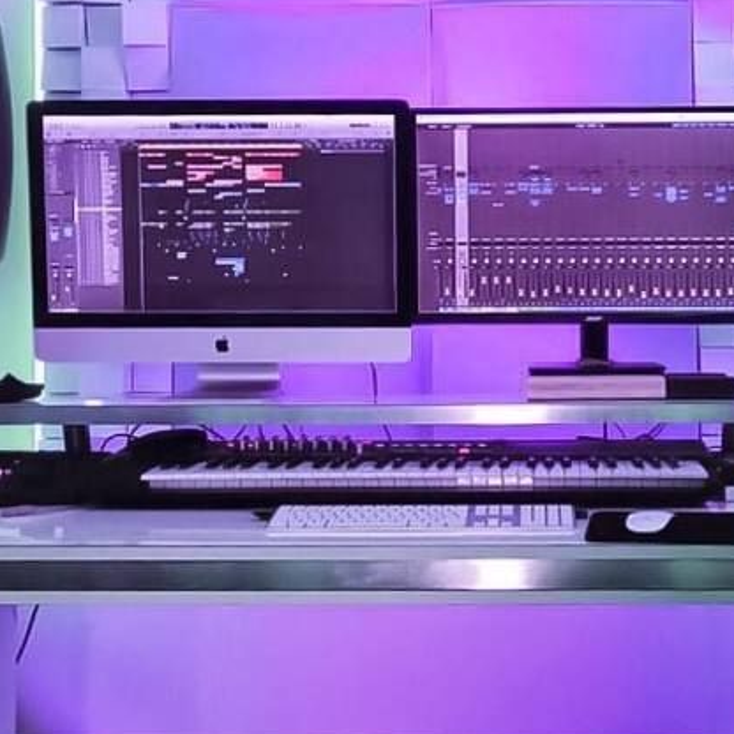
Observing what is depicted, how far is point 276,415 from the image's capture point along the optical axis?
69.9 inches

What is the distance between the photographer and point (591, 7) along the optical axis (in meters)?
2.70

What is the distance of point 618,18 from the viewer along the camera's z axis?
269cm

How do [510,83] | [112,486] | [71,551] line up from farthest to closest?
1. [510,83]
2. [112,486]
3. [71,551]

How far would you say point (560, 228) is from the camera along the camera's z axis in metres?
1.98

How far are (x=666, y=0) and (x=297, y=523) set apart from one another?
169 cm

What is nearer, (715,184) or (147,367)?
(715,184)

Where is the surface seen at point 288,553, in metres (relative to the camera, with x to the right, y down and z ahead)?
(-0.08, 0.20, 1.41)

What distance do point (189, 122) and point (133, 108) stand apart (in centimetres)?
8

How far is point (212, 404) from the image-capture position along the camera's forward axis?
1.79 m

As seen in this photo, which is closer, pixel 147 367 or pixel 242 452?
pixel 242 452

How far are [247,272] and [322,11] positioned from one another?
1018mm

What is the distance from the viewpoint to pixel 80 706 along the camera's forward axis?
9.31 feet

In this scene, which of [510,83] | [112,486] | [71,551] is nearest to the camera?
[71,551]

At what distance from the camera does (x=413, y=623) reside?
2.79 m

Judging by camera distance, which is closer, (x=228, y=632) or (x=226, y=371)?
(x=226, y=371)

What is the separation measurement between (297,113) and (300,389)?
0.96 m

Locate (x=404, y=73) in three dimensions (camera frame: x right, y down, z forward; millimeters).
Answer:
(81, -630, 2733)

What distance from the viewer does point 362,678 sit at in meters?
2.80

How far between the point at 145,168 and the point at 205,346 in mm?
281

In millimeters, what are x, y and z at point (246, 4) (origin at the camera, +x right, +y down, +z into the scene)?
(-261, -781, 2747)

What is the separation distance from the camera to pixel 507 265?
6.51 feet

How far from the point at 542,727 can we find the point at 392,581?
1516mm
